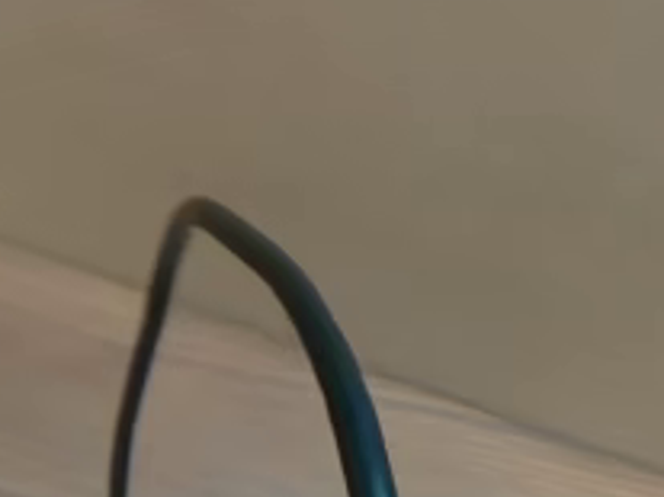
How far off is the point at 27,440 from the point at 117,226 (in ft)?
0.461

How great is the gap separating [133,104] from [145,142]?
0.026 m

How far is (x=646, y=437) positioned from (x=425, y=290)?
0.607 ft

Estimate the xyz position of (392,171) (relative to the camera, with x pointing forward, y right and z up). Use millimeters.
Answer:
(579, 35, 42)

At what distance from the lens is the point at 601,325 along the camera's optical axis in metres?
0.616

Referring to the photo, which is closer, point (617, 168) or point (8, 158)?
point (617, 168)

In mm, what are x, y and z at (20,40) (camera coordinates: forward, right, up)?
(581, -166, 112)

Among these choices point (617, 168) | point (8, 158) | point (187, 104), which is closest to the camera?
point (617, 168)

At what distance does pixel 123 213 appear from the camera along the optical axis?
65.2 cm

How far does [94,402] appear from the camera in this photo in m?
0.645

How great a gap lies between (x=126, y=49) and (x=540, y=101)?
0.723ft

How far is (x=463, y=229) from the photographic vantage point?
0.595 m

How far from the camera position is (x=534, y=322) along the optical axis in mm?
631

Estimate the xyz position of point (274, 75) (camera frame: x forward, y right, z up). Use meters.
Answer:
(0.555, -0.029, 0.091)

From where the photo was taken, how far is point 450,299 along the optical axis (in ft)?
2.088

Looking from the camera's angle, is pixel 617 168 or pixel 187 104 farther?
pixel 187 104

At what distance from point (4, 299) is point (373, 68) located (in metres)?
0.294

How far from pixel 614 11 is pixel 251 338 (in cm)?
32.7

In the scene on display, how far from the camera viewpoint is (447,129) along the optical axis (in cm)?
55.1

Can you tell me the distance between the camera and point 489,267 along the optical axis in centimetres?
60.9

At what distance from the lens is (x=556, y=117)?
52.7 cm

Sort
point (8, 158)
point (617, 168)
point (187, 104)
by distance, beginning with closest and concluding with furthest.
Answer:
1. point (617, 168)
2. point (187, 104)
3. point (8, 158)
